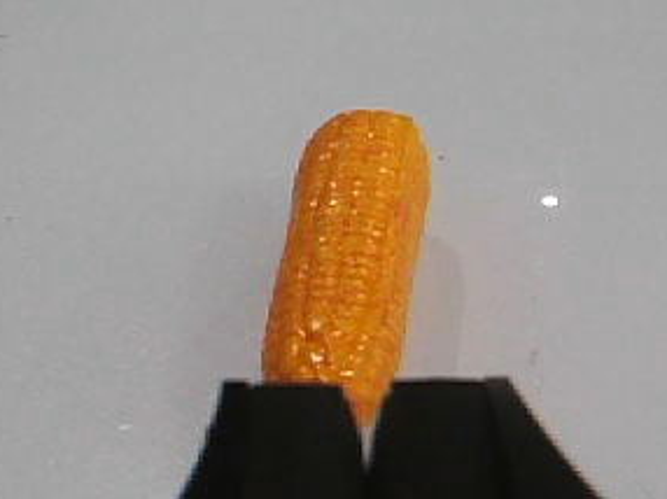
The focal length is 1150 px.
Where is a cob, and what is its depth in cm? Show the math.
Pixel: (350, 241)
Endpoints: (283, 254), (417, 278)
Size in the image = √((417 - 283)² + (278 - 254)²) = 136 px
Physical size ≈ 4.0 cm
Depth = focal length × physical size / size in the image = 1150 × 4.0 / 136 = 33.8 cm
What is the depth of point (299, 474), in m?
0.10
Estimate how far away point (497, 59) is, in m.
0.50
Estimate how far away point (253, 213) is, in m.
0.42
